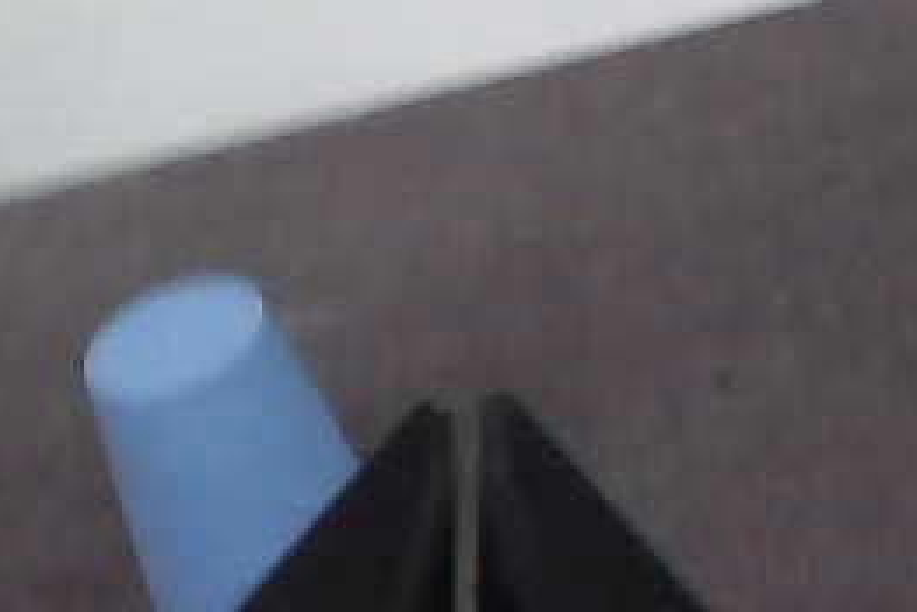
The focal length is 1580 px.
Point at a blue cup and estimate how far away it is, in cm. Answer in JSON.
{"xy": [225, 445], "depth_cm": 45.7}
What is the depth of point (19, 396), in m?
0.674
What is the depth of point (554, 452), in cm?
11.5
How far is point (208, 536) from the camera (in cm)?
46.6
